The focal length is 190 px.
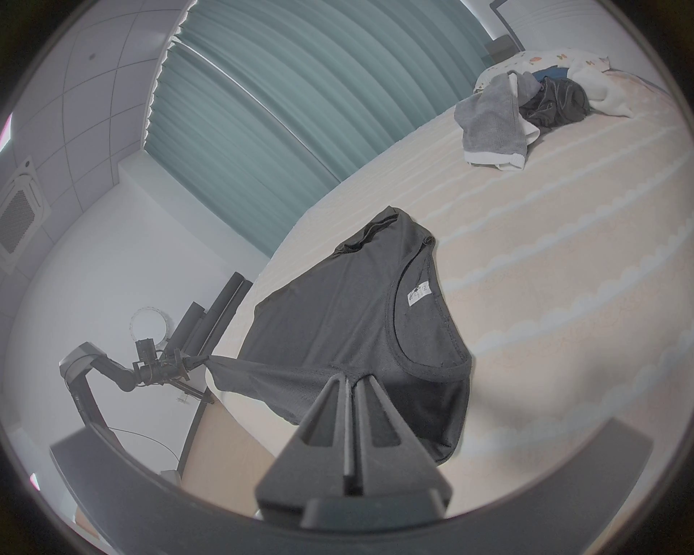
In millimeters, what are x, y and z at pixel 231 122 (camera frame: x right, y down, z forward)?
(-1064, -1431, 1240)

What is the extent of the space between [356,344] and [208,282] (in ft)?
8.307

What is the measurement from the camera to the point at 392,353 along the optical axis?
7.11 inches

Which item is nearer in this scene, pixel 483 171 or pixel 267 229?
pixel 483 171

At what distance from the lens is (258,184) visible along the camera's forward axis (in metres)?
1.749

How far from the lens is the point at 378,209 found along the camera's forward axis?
18.29 inches

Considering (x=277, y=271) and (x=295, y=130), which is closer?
(x=277, y=271)

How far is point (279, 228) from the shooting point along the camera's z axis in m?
2.203

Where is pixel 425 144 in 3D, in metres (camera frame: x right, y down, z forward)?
(0.282, -0.473, 0.549)

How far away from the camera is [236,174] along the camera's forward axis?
168.1 cm

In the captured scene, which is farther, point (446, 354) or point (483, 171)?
point (483, 171)

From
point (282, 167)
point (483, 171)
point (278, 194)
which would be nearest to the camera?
point (483, 171)

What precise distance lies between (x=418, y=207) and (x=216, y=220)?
2740 millimetres

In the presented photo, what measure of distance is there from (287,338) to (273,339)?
0.066 metres

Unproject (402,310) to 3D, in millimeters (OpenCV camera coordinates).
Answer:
(67, 39, 216)

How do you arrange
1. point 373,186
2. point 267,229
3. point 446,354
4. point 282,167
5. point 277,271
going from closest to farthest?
point 446,354 < point 373,186 < point 277,271 < point 282,167 < point 267,229

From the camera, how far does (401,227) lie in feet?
1.021

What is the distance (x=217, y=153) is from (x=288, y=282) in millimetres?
1975

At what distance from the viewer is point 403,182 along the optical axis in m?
0.469

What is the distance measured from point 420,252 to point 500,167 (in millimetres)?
212

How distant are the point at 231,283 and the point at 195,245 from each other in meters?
0.694

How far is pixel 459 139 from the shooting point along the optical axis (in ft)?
1.304

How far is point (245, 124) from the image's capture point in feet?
4.103
